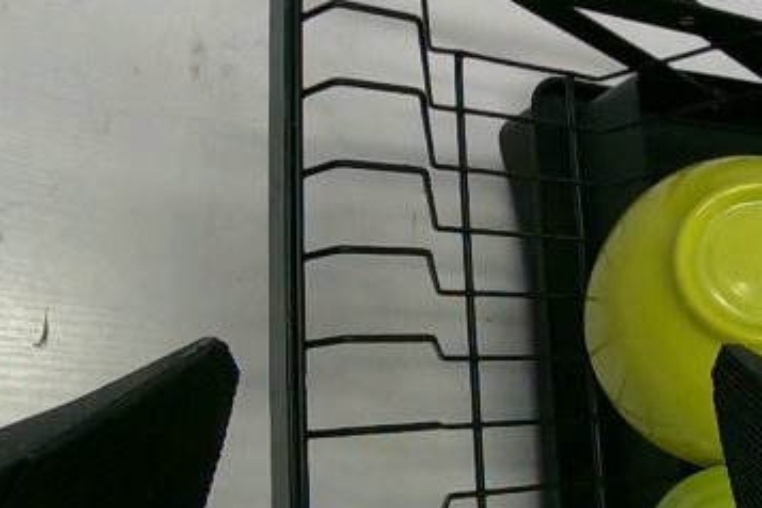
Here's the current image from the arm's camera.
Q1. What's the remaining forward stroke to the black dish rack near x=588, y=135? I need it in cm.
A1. 19.9 centimeters or so.

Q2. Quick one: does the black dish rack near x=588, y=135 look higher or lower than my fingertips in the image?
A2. In the image, the black dish rack near x=588, y=135 appears higher than the fingertips.

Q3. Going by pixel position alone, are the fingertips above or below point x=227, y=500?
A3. The fingertips appear above point x=227, y=500 in the picture.

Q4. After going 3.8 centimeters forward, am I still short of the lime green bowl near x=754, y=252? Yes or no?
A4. Yes

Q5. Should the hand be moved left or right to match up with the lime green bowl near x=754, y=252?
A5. Right, that's it.

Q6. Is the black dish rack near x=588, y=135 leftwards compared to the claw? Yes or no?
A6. No

